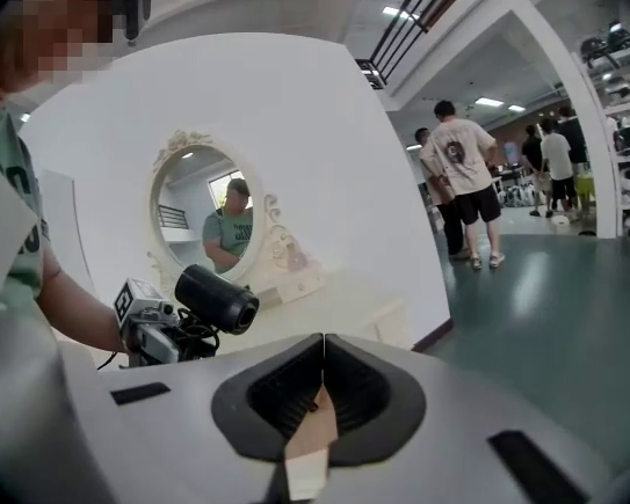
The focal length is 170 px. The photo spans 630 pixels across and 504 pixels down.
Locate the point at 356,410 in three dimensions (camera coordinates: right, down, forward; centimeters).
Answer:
(2.1, 8.1, 7.0)

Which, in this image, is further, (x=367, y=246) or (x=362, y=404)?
(x=367, y=246)

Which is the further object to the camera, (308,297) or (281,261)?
(281,261)

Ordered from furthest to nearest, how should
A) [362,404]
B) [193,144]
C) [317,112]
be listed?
[317,112] > [193,144] > [362,404]

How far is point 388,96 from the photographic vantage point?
2097 millimetres

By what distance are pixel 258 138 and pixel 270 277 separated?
598mm

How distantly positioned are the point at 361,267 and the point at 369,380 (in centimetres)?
75.0

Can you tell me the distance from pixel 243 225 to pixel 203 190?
9.48 inches

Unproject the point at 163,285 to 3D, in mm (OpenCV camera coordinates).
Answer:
(-674, 149, 638)

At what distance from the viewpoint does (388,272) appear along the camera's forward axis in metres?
0.823

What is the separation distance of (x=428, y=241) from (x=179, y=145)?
1.321m

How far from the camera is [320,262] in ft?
2.462

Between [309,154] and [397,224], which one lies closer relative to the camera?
[309,154]

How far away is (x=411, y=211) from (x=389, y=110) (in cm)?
243.6

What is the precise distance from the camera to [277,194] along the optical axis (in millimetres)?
698

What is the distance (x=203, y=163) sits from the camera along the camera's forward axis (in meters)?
0.659

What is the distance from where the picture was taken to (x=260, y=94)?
0.651 meters

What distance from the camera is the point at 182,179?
0.648 meters

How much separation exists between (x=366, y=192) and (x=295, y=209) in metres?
0.338

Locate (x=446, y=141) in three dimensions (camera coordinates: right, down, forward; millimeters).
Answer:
(1132, -963, 1156)

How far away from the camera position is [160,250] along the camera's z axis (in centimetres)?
62.0

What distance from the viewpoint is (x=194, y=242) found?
26.50 inches

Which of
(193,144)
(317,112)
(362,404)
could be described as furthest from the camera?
(317,112)
